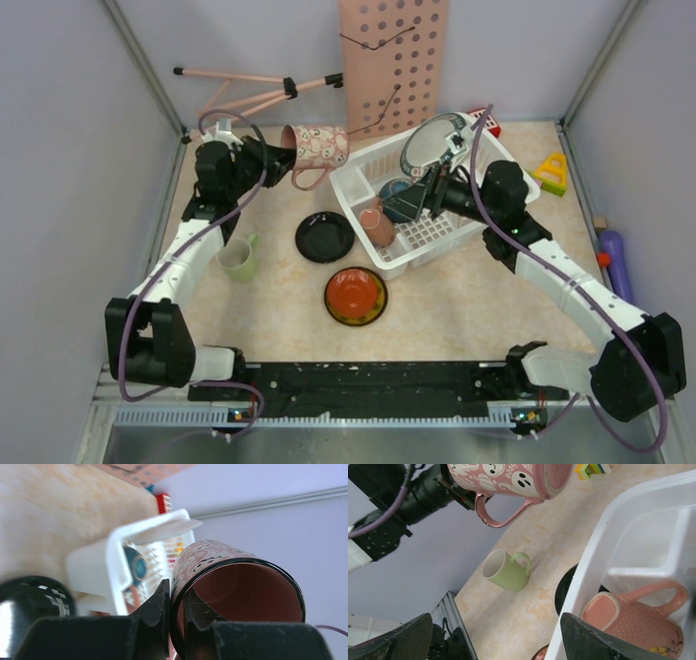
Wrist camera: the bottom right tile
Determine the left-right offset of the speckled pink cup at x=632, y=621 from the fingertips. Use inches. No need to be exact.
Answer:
6 in to the right
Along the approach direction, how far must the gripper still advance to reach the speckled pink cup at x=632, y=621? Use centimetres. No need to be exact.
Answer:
~4 cm
